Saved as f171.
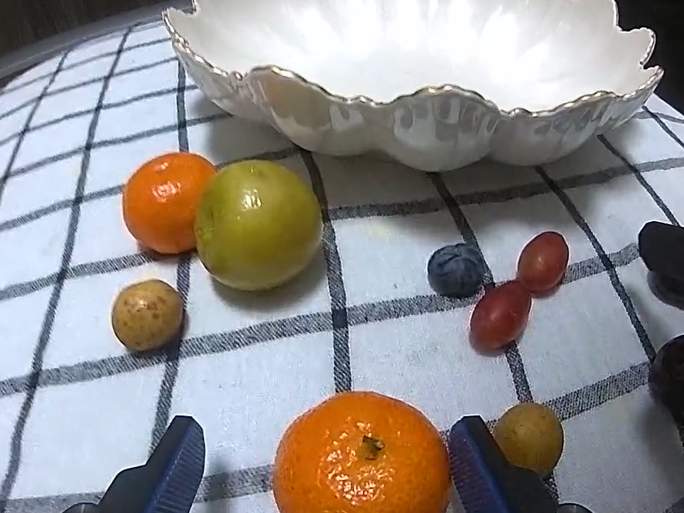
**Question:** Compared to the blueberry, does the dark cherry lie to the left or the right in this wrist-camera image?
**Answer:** right

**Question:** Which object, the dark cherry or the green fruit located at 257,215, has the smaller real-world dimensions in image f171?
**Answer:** dark cherry

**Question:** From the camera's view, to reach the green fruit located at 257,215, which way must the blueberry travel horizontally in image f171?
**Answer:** left

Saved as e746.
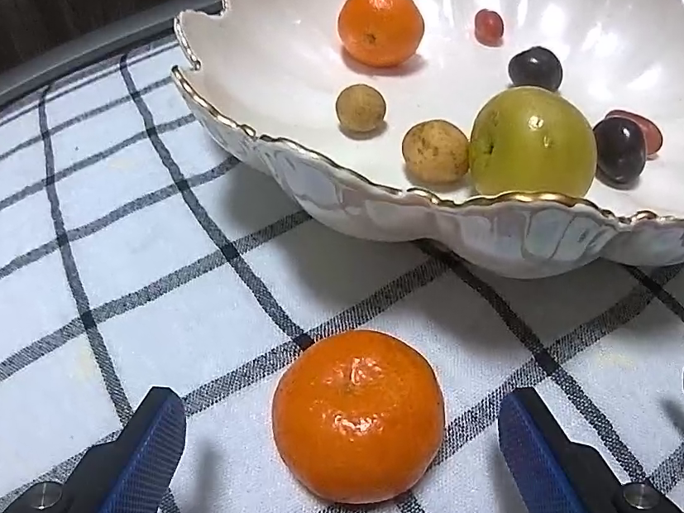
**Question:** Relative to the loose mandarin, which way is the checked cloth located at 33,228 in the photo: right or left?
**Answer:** left

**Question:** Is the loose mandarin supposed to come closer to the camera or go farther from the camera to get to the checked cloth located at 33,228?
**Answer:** farther

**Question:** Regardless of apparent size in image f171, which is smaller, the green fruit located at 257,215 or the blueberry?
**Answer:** blueberry

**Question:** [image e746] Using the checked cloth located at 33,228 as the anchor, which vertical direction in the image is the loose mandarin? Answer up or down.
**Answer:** down

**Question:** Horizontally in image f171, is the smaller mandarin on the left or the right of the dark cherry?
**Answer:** left

